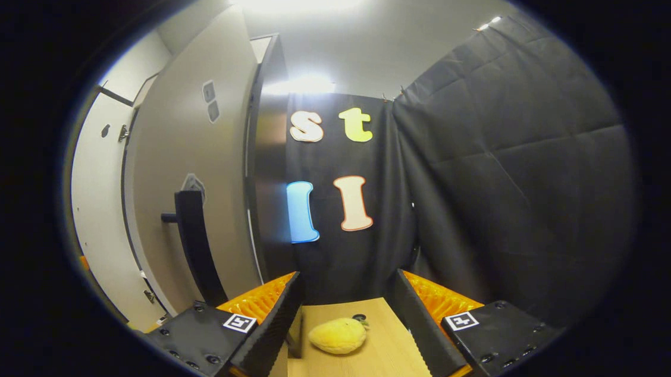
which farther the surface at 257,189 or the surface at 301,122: the surface at 301,122
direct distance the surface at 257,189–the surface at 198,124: 188 millimeters
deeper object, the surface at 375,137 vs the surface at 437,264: the surface at 375,137
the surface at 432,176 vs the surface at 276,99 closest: the surface at 276,99
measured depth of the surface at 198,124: 165 millimeters
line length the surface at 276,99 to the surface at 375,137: 780 millimeters
